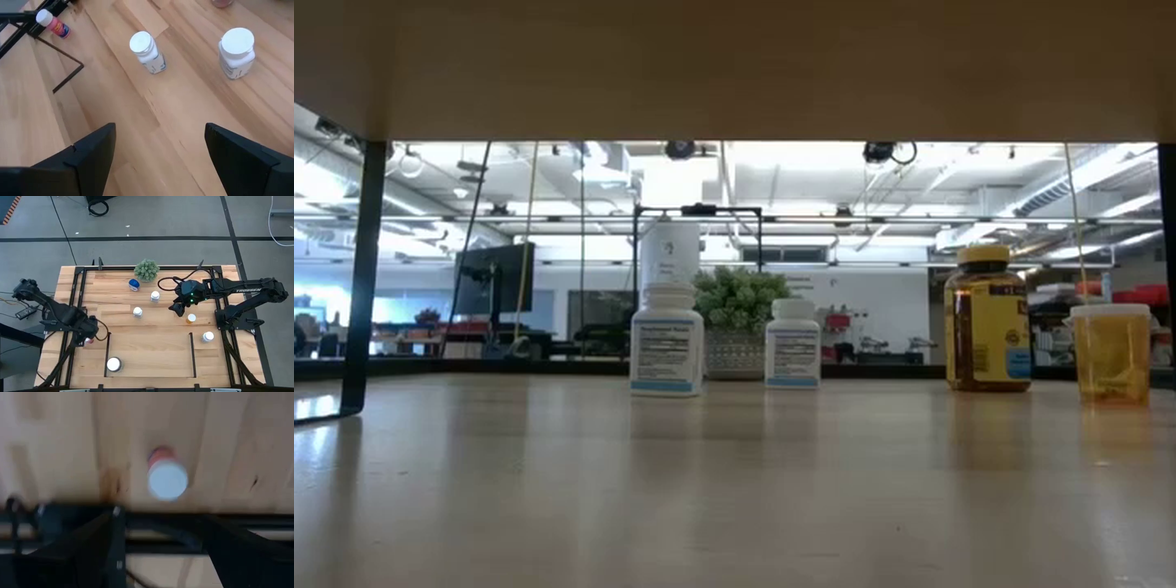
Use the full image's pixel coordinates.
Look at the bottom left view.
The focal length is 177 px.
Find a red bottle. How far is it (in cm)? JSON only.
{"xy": [167, 478], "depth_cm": 17.7}
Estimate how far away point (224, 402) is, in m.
0.215
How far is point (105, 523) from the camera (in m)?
0.088
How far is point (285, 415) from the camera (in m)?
0.223
